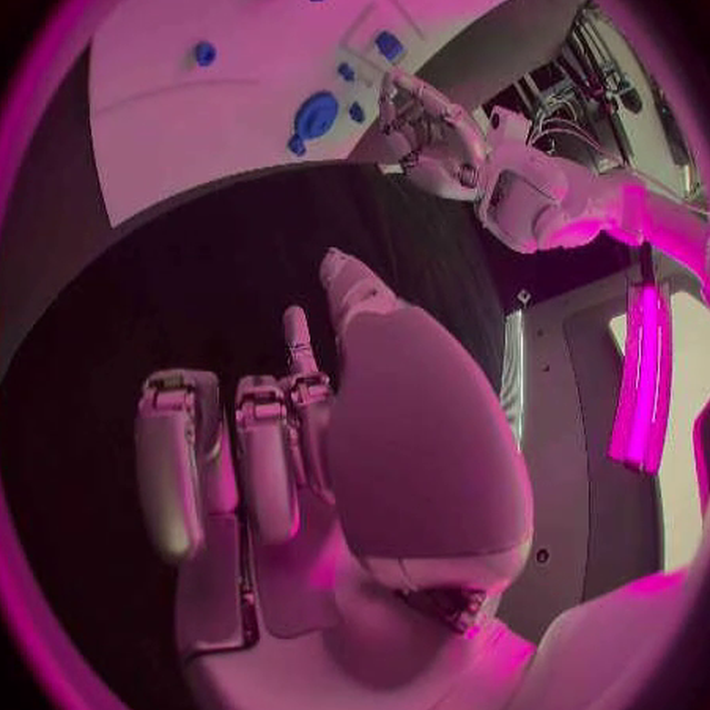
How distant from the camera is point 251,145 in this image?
0.597 feet

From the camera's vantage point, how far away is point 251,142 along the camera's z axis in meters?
0.178

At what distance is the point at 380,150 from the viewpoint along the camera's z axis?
397mm

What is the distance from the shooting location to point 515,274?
2.091 metres

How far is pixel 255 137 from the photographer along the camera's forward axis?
177mm

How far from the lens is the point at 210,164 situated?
161 millimetres

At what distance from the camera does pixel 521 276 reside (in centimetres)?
205.7
